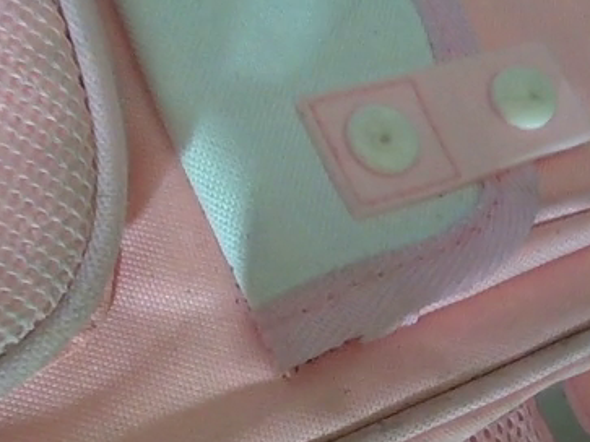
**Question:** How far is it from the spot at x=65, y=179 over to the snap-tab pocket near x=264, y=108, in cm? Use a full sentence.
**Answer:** The spot at x=65, y=179 and the snap-tab pocket near x=264, y=108 sit about 3.5 centimetres from each other.

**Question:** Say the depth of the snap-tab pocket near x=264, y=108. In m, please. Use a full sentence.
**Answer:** From where the picture was taken, the snap-tab pocket near x=264, y=108 is about 0.116 metres away.

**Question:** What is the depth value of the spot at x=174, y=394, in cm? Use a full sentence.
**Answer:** Seen from the camera, the spot at x=174, y=394 lies at a depth of 10.8 centimetres.

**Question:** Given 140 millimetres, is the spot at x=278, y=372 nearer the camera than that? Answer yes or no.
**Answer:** Yes

